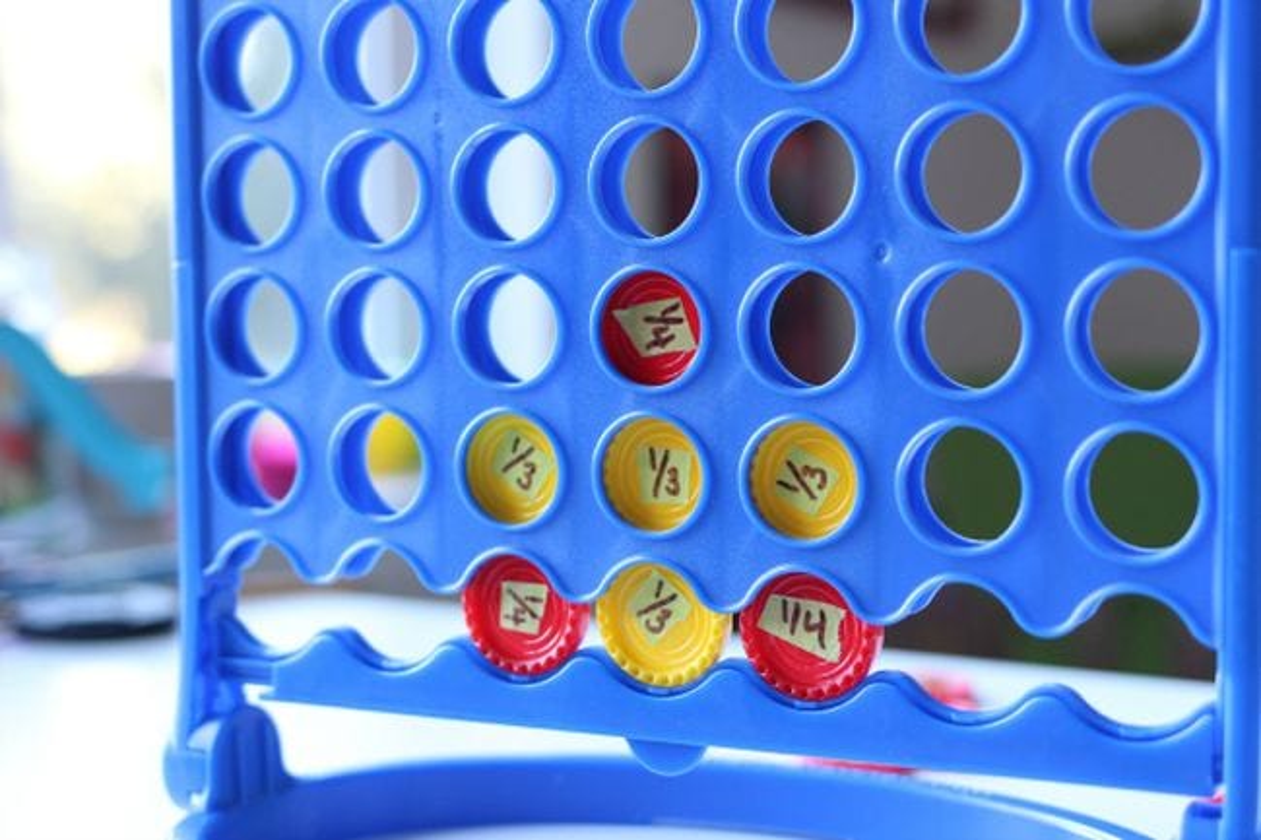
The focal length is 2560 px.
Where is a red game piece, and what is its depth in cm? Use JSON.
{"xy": [808, 639], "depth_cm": 59.1}
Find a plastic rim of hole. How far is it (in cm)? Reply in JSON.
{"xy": [1087, 160], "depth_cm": 54.5}
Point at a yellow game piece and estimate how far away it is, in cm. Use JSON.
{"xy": [660, 627], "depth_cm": 60.5}
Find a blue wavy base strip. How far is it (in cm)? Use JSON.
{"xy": [765, 716], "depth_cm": 58.7}
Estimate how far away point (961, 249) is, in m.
0.556
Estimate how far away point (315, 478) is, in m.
0.642
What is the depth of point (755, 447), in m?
0.582
